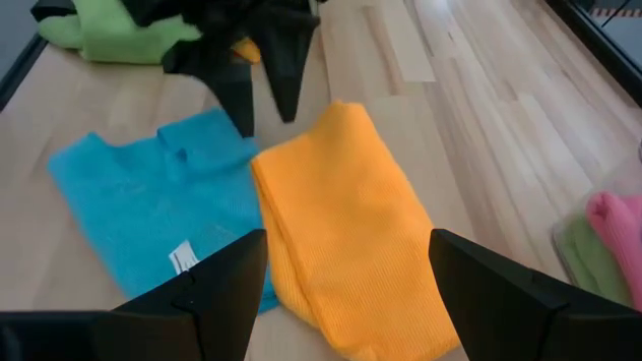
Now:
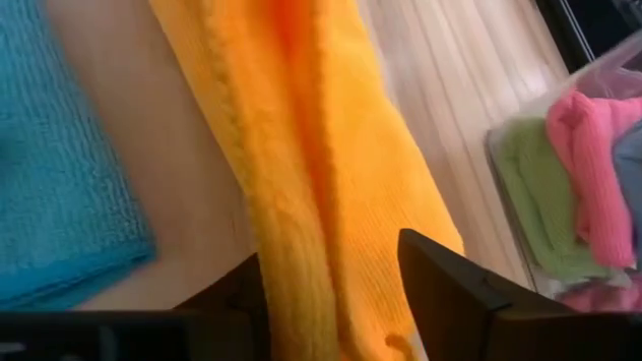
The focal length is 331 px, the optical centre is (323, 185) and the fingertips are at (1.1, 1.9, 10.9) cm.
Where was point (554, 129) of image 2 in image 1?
[592, 219]
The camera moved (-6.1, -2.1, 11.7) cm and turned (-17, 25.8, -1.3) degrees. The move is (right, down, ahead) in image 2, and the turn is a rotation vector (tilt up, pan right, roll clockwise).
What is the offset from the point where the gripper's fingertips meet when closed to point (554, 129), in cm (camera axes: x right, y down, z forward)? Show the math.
Match in image 1: (592, 219)
Lens distortion: small
With the camera's turn undone = (592, 219) rotated by (17, -25.8, 1.3) degrees = (403, 125)
Shift in x = 403 − 554 = -151 px
Pixels from centre = 403 − 323 = 80 px
Depth = (focal length × move right − pixels from centre × move ahead) / shift = (331 × (-6.1) − 80 × 11.7) / (-151) = (-2019.1 − 936) / (-151) = -2955.1 / (-151) = 19.6 cm
Right of the camera = (x − centre x) × depth / focal length = (554 − 323) × 19.6 / 331 = 13.7 cm
Down from the camera = (y − centre y) × depth / focal length = (129 − 185) × 19.6 / 331 = -3.3 cm
From the fingertips = (right, down, depth) − fingertips = (13.7, -3.3, 19.6) − (1.1, 1.9, 10.9) = (12.6, -5.2, 8.7) cm
Between the fingers? no
